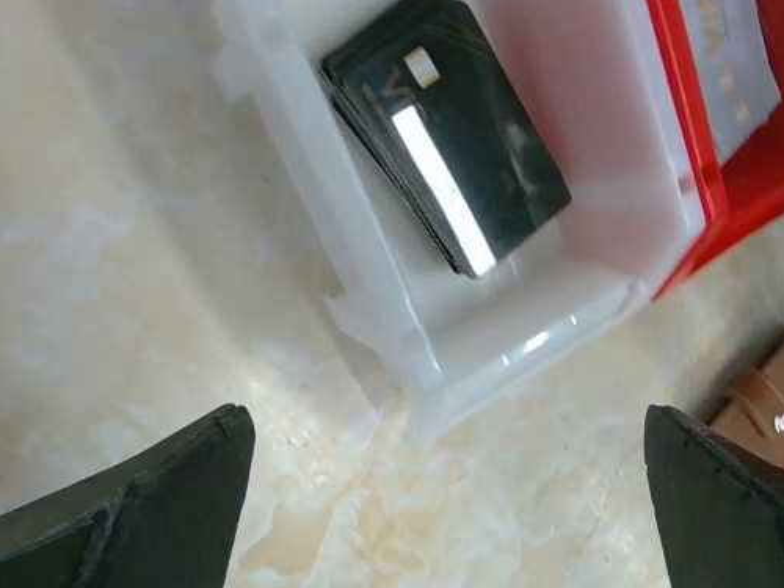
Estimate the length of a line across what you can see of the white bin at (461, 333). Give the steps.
Real size: about 13.4 cm
Opposite edges: (307, 208), (654, 38)
Size in the image = sqrt((654 - 307)^2 + (208 - 38)^2) = 386 px
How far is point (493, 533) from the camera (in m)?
0.318
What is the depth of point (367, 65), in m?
0.227
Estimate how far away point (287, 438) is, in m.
0.268
